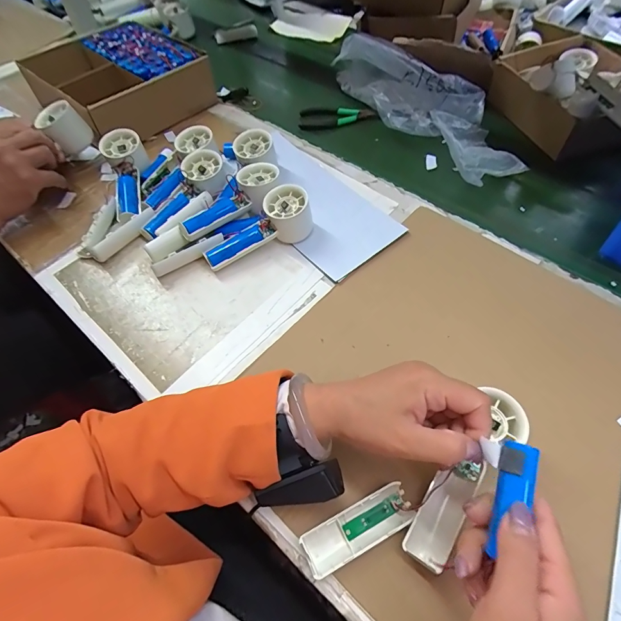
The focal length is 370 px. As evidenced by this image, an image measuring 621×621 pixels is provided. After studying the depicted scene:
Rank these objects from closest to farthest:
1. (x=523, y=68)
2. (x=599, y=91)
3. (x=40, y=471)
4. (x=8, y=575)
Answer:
(x=8, y=575)
(x=40, y=471)
(x=599, y=91)
(x=523, y=68)

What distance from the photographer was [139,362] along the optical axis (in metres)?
0.417

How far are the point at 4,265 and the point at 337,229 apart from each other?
18.68 inches

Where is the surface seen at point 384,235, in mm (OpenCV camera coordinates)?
(98, -100, 498)

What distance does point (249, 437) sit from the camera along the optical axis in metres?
0.284

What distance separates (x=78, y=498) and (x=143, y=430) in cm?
6.3

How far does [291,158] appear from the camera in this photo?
0.598 m

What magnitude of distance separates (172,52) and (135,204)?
0.322m

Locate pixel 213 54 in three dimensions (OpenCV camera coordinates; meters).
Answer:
(-0.224, -0.595, 0.870)

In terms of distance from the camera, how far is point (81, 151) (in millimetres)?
561

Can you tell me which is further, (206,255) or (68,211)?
(68,211)

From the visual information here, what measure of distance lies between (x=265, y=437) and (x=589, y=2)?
1.120 meters

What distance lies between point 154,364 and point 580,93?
0.688 metres

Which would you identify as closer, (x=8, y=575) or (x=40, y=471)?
(x=8, y=575)

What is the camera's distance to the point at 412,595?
295mm

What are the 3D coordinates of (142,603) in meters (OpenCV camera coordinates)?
(-0.105, 0.183, 0.234)

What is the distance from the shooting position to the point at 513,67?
0.621m

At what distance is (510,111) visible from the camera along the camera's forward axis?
2.188 ft

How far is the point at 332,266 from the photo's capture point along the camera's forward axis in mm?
476

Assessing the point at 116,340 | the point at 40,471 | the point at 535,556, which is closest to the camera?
the point at 535,556

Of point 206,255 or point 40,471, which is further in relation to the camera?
point 206,255

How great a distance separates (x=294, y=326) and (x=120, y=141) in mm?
394

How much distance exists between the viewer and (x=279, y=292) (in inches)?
18.25
